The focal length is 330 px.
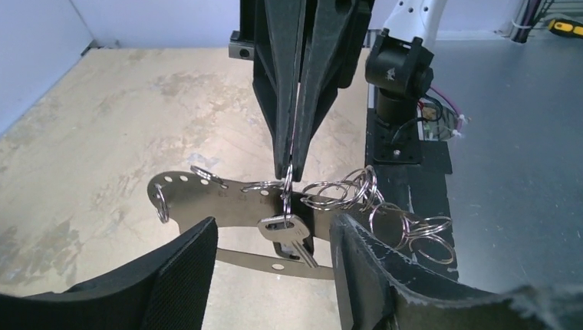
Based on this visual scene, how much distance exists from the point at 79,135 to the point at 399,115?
583 millimetres

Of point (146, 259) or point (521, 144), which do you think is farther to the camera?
point (521, 144)

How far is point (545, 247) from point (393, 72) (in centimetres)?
28.4

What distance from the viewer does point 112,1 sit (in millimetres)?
802

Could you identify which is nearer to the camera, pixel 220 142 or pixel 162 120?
pixel 220 142

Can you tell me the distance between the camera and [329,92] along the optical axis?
0.635 feet

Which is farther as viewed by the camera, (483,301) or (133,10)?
(133,10)

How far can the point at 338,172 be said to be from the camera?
503 millimetres

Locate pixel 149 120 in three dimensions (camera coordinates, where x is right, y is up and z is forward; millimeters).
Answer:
(-271, 86, 633)

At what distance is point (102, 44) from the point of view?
90.9 cm

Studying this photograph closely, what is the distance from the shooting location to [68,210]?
51.1 cm

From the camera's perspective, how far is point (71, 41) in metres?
0.835

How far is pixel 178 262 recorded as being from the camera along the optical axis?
0.307 feet

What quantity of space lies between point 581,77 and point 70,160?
0.919 m

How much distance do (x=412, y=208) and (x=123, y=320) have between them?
424mm

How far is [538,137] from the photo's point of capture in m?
0.495

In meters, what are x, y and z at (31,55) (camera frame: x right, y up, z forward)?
(-0.581, 0.244, 0.737)

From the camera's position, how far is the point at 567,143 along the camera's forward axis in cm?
48.2

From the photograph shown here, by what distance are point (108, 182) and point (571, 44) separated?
89.9 centimetres

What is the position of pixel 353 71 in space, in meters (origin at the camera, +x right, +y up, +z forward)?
(0.037, 0.056, 0.199)

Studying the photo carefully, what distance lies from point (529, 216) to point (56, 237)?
2.142ft

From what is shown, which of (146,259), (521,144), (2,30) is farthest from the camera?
(2,30)

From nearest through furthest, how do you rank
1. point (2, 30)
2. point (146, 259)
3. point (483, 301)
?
point (483, 301)
point (146, 259)
point (2, 30)
